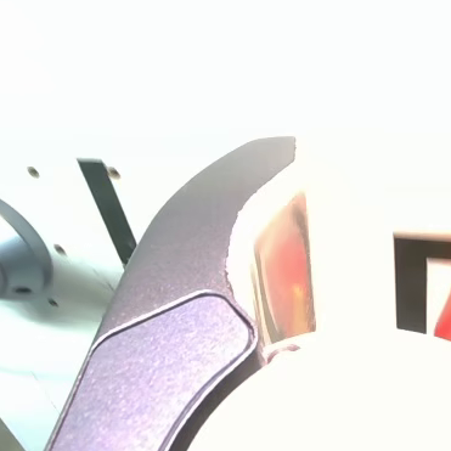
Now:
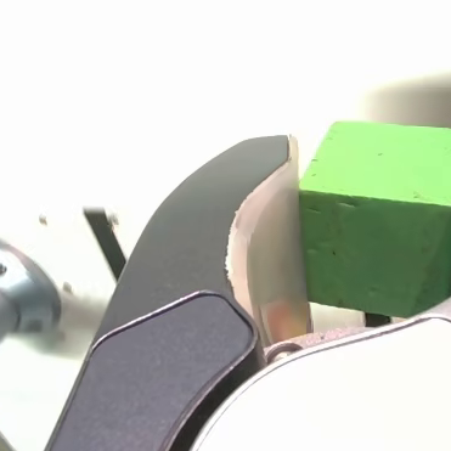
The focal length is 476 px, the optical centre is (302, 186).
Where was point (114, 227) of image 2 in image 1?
[113, 180]
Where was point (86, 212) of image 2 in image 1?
[81, 162]
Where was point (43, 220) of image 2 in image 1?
[33, 171]
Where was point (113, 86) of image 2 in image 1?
[119, 10]
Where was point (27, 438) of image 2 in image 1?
[14, 409]
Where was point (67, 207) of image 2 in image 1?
[61, 156]
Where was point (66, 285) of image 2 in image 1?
[57, 246]
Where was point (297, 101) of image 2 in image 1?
[338, 31]
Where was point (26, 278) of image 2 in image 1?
[14, 236]
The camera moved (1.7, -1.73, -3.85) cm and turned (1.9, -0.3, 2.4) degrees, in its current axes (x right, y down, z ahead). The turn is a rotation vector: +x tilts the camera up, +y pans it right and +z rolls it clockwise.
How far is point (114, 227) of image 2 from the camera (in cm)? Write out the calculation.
In image 1: (113, 180)
Lens distortion: small
Corrected for the turn = (113, 180) rotated by (-1.9, 0.3, -2.4) degrees = (116, 204)
Disparity in y = 204 - 227 = -23 px
Pixels from centre = 204 - 186 = 18 px
Depth = (focal length * move down - pixels from centre * move ahead) / disparity = (476 * (-1.73) - 18 * (-3.85)) / (-23) = (-823.48 - (-69.3)) / (-23) = -754.18 / (-23) = 32.8 cm
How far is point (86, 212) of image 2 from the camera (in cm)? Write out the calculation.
In image 1: (81, 162)
Lens distortion: small
Corrected for the turn = (81, 162) rotated by (-1.9, 0.3, -2.4) degrees = (84, 187)
Disparity in y = 187 - 212 = -25 px
Pixels from centre = 187 - 186 = 1 px
Depth = (focal length * move down - pixels from centre * move ahead) / disparity = (476 * (-1.73) - 1 * (-3.85)) / (-25) = (-823.48 - (-3.85)) / (-25) = -819.63 / (-25) = 32.8 cm
